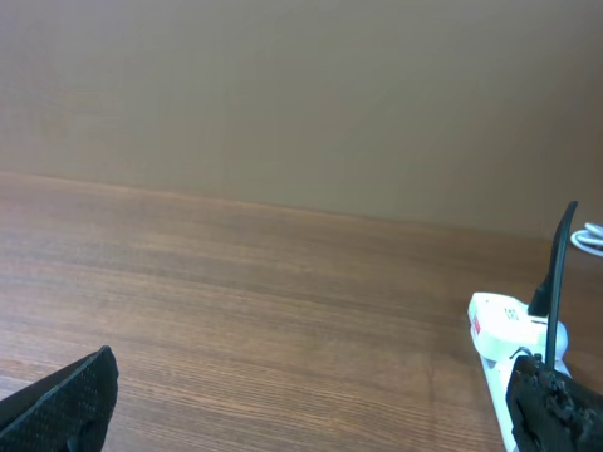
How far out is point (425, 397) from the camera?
12.64 inches

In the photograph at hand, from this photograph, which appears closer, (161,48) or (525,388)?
(525,388)

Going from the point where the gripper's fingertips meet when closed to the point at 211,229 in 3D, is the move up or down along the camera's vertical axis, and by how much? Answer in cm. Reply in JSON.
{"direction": "up", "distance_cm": 3.0}

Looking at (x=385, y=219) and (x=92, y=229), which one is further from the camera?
(x=385, y=219)

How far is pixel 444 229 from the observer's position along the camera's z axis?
1.994 feet

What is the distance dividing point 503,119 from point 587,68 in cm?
11.2

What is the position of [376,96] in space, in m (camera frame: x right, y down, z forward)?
(0.103, -0.178, 0.552)

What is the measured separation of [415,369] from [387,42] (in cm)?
40.2

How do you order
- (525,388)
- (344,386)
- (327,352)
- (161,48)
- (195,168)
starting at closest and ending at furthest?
(525,388)
(344,386)
(327,352)
(161,48)
(195,168)

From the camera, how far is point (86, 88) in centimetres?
61.3

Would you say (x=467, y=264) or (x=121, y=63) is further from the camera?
(x=121, y=63)

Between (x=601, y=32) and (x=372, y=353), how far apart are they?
476 mm

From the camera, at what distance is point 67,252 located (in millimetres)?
480

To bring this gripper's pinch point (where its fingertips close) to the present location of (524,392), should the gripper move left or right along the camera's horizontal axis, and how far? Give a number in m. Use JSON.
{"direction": "right", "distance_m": 0.046}

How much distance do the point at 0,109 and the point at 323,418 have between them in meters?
0.686

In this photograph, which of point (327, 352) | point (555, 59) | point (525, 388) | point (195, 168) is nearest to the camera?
point (525, 388)

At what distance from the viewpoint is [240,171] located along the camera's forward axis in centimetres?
63.1

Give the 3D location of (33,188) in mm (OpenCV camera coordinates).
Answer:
(-414, -57, 638)

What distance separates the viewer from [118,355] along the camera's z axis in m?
0.341

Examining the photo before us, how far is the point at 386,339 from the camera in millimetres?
380

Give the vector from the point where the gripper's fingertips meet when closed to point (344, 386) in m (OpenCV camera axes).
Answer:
(0.033, 0.095, 0.232)

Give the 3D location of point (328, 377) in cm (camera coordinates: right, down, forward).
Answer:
(2.3, 12.5, 33.4)

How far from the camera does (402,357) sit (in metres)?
0.360

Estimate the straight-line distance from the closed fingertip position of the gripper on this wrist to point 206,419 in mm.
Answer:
233

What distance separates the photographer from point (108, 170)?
666 mm

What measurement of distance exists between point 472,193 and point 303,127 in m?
0.266
